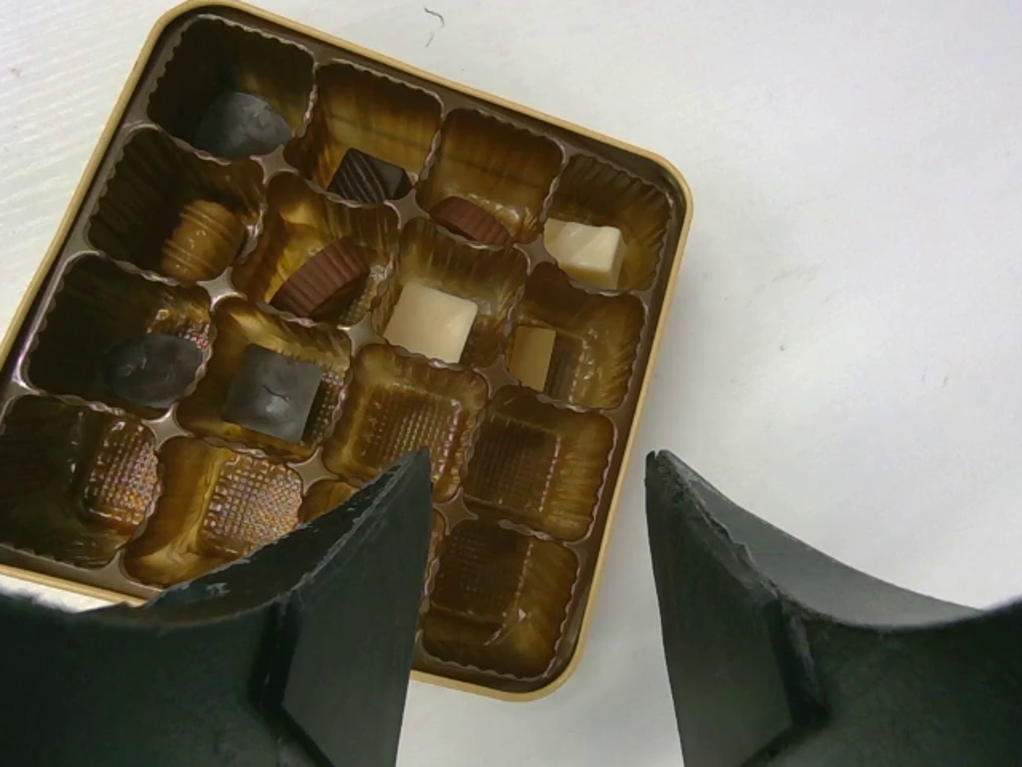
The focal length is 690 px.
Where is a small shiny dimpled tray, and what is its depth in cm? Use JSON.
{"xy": [352, 283], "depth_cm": 23.7}
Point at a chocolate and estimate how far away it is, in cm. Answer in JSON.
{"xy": [371, 179], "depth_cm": 24.6}
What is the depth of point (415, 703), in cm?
24.5
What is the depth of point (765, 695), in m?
0.07
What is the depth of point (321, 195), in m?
0.22
